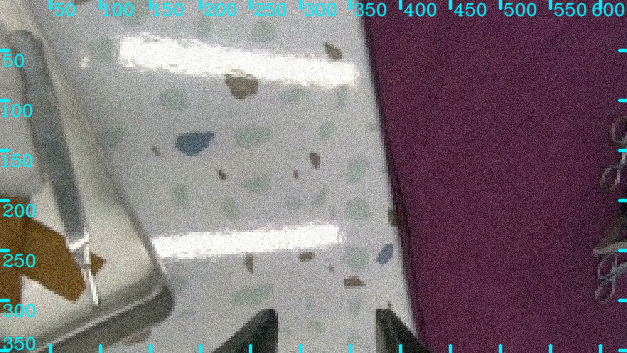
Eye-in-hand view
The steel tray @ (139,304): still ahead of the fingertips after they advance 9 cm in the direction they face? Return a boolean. False
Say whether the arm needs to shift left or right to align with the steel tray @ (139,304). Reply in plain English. Left, that's it.
